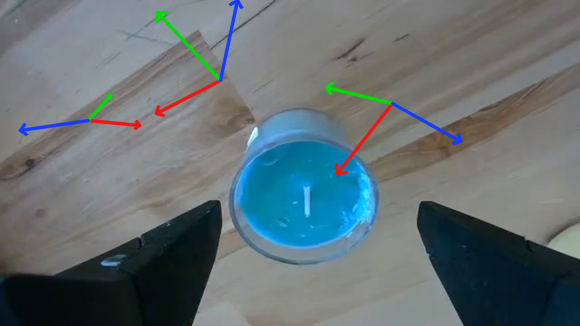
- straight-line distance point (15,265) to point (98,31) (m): 0.15
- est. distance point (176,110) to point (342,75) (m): 0.07
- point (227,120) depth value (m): 0.13
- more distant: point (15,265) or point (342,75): point (15,265)
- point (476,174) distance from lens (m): 0.14
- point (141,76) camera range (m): 0.12
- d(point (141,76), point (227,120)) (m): 0.04
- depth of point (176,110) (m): 0.13
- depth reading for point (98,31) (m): 0.12
